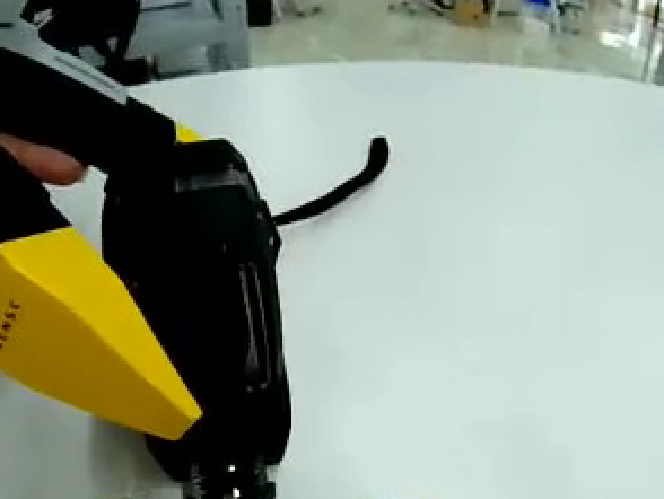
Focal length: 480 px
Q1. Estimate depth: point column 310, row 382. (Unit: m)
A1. 0.175

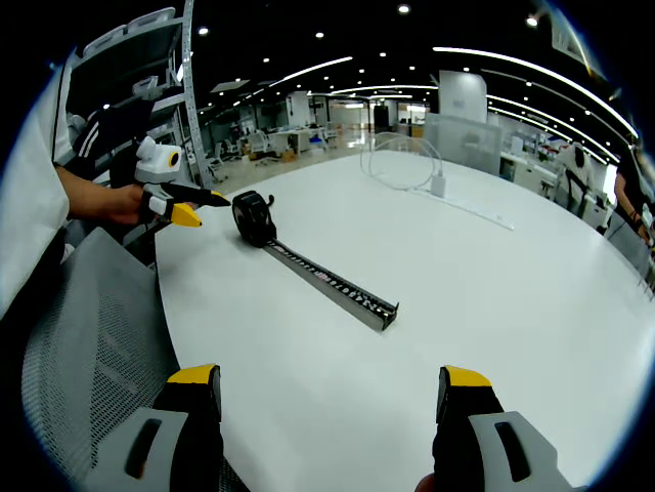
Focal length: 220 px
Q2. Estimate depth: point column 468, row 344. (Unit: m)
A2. 0.178

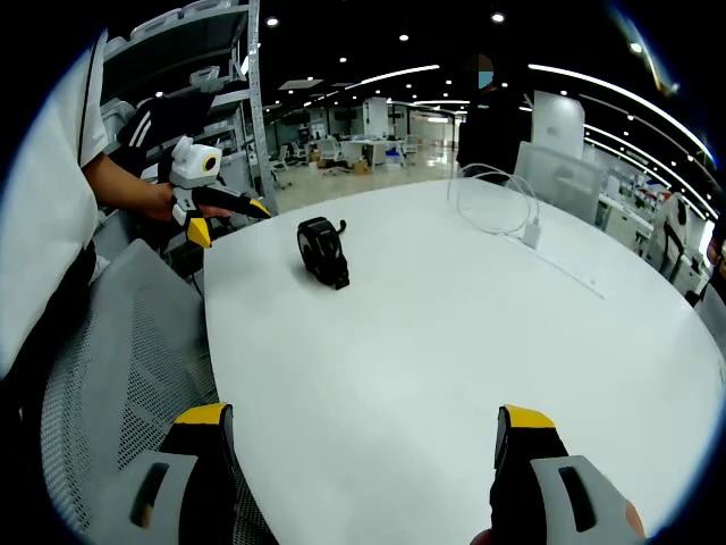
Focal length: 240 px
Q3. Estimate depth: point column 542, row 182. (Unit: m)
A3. 0.852

